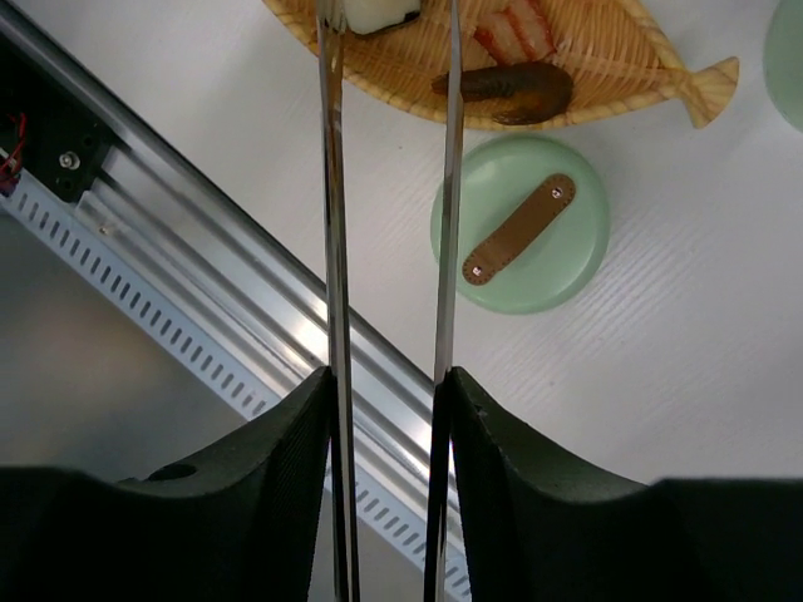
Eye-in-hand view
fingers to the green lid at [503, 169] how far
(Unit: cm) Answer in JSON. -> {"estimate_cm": 18}
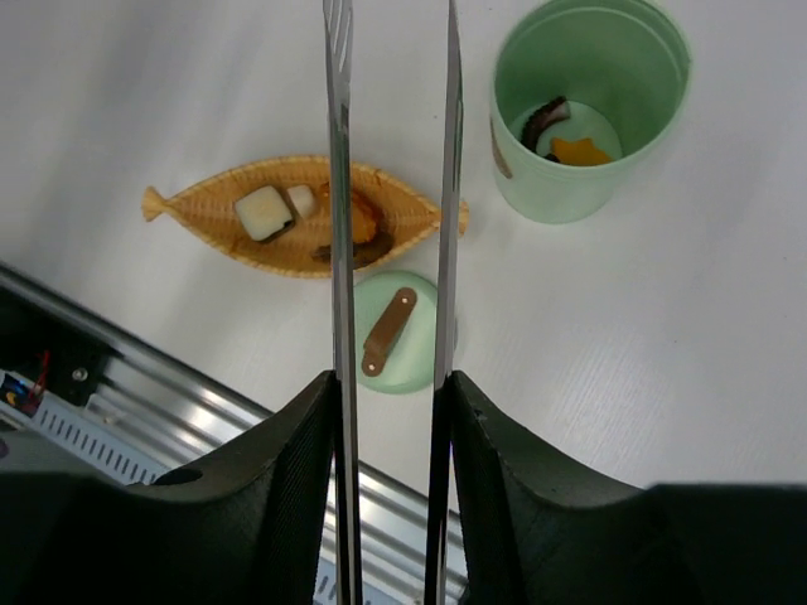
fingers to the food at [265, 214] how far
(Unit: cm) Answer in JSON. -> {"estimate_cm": 32}
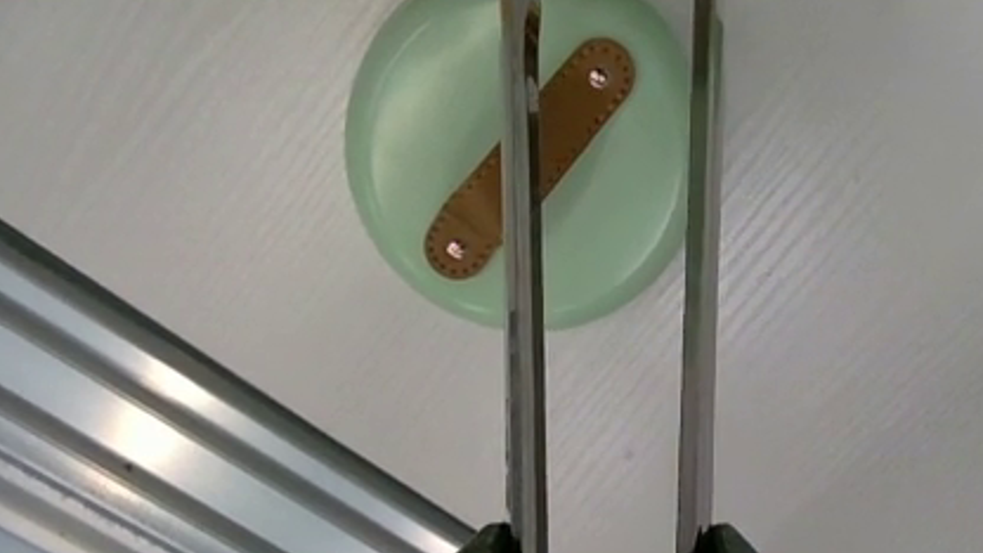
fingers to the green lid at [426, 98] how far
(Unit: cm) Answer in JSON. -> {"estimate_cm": 16}
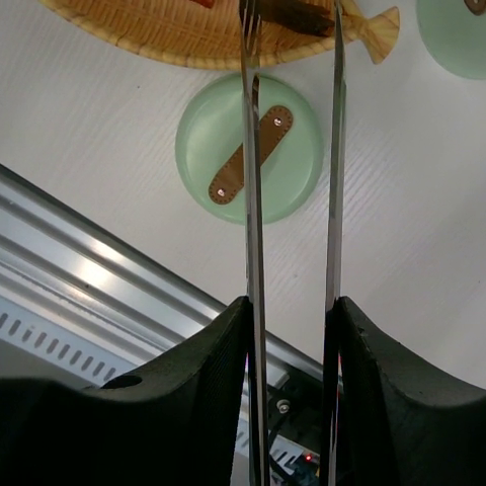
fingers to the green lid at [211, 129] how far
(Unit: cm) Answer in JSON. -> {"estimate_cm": 17}
